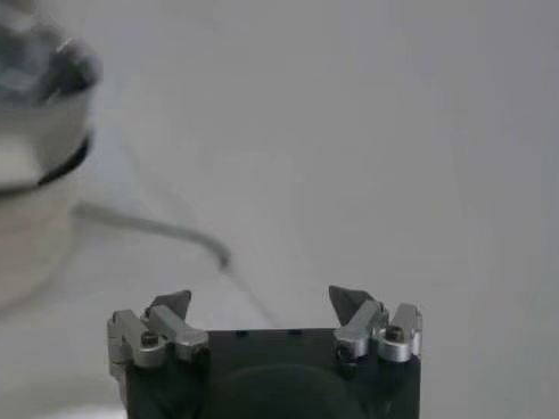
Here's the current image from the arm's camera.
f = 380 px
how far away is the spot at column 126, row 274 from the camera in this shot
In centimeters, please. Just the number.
46.5
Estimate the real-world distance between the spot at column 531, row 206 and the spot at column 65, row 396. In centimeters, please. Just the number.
47.0
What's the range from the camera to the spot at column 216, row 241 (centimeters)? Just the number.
55.3
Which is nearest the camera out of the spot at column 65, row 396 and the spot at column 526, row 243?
spot at column 65, row 396
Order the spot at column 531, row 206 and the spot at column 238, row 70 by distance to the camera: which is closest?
spot at column 531, row 206
